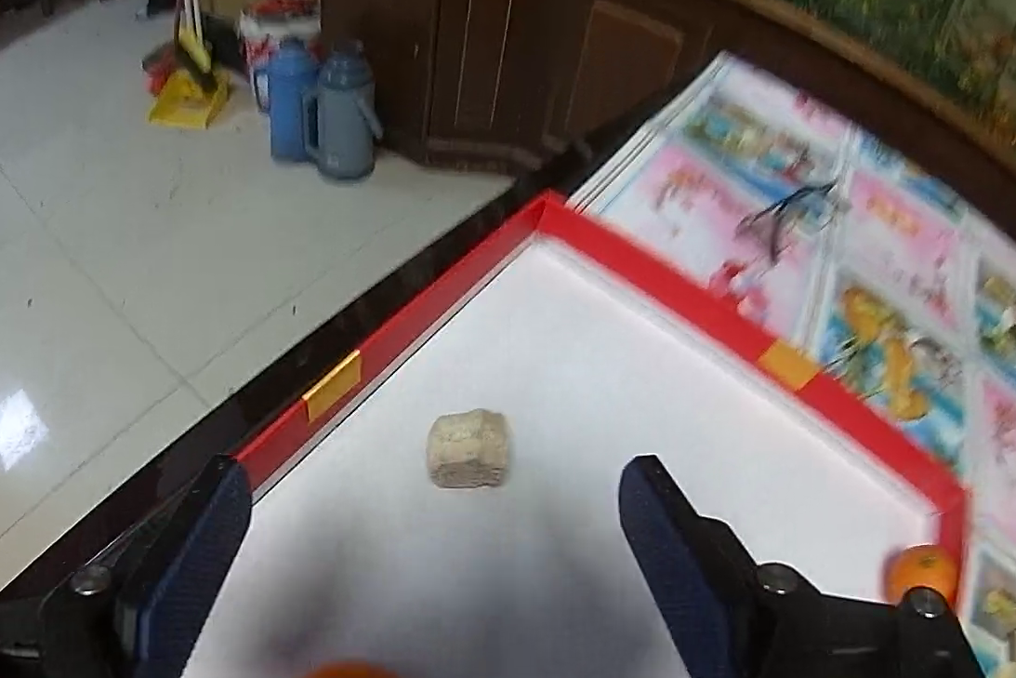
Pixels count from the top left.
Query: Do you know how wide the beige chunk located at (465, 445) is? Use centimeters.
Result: Roughly 2.5 cm.
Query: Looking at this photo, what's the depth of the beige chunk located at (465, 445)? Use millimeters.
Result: Approximately 170 mm.
